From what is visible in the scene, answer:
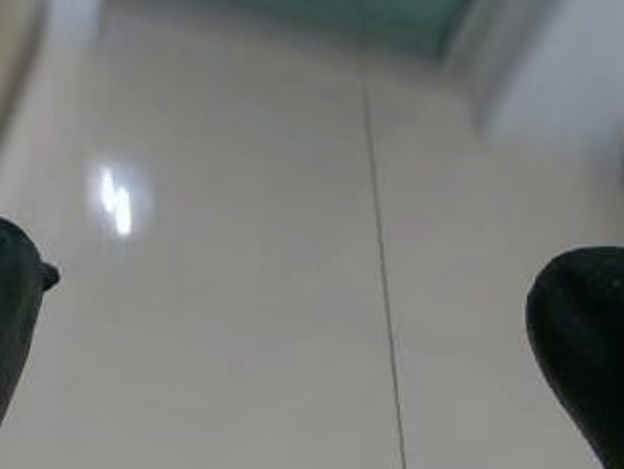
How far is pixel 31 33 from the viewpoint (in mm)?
1026

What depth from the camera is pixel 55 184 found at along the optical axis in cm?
97.0

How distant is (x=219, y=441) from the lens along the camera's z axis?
2.810 ft

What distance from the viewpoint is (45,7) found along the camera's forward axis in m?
1.077

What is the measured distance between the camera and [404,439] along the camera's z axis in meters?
0.927

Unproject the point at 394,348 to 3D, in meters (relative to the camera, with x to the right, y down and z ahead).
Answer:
(0.095, 0.136, 0.991)

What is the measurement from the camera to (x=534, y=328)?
0.105 metres

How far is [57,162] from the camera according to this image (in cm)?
99.4

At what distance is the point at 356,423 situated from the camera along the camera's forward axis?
3.017ft

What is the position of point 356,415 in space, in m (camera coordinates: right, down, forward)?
(0.046, 0.202, 0.924)

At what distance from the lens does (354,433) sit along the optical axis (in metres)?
0.911

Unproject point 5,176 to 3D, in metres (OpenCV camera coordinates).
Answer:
(-0.374, -0.069, 0.950)
